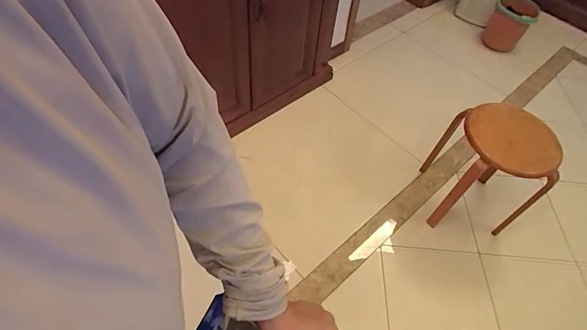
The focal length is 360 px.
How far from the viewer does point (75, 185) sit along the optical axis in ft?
0.533

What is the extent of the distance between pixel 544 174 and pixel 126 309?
1.300m

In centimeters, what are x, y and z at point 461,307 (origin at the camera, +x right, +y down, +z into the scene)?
(62.1, 52.8, 132.5)

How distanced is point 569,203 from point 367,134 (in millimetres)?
907

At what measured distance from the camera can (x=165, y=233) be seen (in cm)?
22.2

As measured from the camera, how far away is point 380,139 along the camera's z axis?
5.926ft

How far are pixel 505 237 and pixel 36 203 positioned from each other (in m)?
1.622

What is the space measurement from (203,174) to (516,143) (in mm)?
1198

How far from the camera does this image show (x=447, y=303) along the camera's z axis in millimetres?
1348

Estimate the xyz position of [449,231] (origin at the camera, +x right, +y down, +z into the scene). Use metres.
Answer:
(0.646, 0.278, 1.486)

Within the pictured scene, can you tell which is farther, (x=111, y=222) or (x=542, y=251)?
(x=542, y=251)

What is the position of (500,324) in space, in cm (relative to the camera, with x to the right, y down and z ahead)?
(73.2, 56.4, 126.5)

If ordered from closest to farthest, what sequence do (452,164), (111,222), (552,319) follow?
(111,222) < (552,319) < (452,164)

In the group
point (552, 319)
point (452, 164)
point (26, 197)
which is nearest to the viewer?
point (26, 197)

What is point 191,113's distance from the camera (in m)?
0.279

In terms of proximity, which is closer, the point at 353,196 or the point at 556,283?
the point at 556,283

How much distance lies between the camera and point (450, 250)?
1419 mm

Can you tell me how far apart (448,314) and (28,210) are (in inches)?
58.02

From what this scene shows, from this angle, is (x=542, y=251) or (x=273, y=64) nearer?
(x=542, y=251)

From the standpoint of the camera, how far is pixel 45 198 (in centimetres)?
15.2

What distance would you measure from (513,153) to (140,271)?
126.5 centimetres

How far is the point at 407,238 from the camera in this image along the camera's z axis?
146.4 cm

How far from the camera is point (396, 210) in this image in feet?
4.971
